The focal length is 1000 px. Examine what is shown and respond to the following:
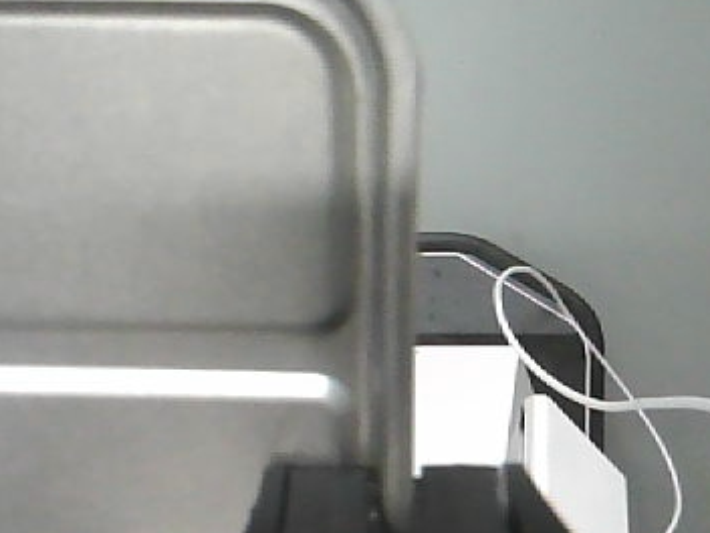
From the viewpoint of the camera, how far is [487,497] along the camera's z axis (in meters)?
0.110

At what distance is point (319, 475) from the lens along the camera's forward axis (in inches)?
4.59

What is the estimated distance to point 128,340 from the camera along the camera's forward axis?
0.445 feet

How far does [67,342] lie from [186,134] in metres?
0.034

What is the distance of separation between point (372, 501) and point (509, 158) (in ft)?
3.125

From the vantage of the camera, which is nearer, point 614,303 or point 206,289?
point 206,289

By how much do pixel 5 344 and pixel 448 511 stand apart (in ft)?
0.218

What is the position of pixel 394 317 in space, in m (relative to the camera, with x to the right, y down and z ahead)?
(0.005, 0.007, 0.128)

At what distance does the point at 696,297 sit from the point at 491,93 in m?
0.303

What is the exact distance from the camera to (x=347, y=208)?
0.420 ft

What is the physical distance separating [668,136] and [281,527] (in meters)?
0.892

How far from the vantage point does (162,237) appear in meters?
0.130

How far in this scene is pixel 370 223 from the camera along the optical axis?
0.127m

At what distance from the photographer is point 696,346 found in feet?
3.661

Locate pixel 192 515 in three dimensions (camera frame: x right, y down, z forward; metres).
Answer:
(-0.023, 0.035, 0.141)

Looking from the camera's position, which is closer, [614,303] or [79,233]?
[79,233]

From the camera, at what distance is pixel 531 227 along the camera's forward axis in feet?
3.468

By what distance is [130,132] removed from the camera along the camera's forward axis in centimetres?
12.7

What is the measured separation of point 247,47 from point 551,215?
918mm

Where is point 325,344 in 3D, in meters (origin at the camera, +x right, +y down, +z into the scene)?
(-0.004, 0.010, 0.133)
